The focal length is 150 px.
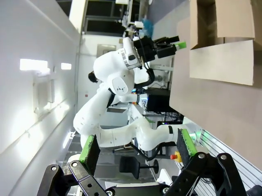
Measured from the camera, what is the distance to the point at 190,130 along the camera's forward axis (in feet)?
2.648

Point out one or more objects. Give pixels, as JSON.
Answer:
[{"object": "box", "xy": [221, 61]}]
